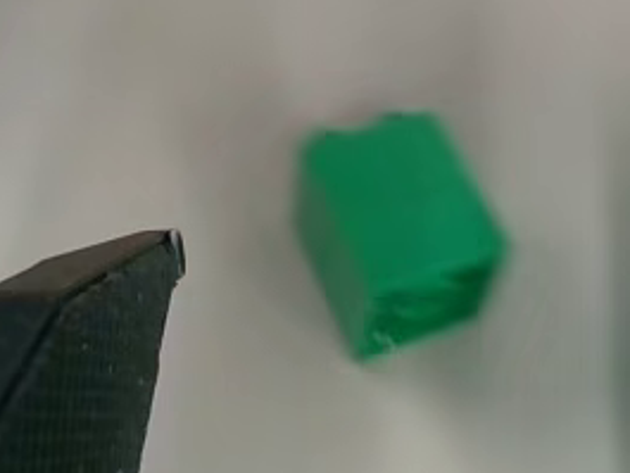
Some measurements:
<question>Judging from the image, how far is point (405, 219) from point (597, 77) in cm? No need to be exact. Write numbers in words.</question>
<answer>Ten centimetres</answer>
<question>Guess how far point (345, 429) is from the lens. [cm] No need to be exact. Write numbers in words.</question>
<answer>Twenty centimetres</answer>
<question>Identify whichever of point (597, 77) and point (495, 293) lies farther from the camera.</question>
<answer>Point (597, 77)</answer>
